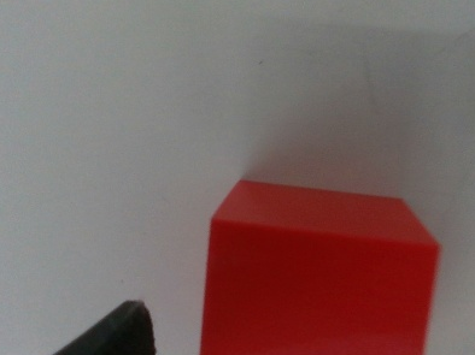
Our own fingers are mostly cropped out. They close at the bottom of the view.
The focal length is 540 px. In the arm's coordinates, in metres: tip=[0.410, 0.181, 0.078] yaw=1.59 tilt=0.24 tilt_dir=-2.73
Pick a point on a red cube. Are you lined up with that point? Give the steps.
Red cube: at (316, 296)
Where the gripper would land: (320, 335)
Offset right in the image ≈ -0.001 m
Offset up in the image ≈ 0.009 m
Image right, in the arm's axes = (cos(yaw), sin(yaw)) = (cos(1.59), sin(1.59)) = (-0.019, 1.000)
Image up, in the arm's axes = (-sin(yaw), cos(yaw)) = (-1.000, -0.019)
Move = offset right * image right + offset up * image up = -0.001 * (-0.019, 1.000) + 0.009 * (-1.000, -0.019) = (-0.009, -0.001) m
Goal = tip + move = (0.410, 0.181) + (-0.009, -0.001) = (0.401, 0.180) m
Distance to move = sqrt((-0.009)^2 + (-0.001)^2) = 0.009 m
Lined up (within 0.02 m)? 0.009 < 0.02, so yes
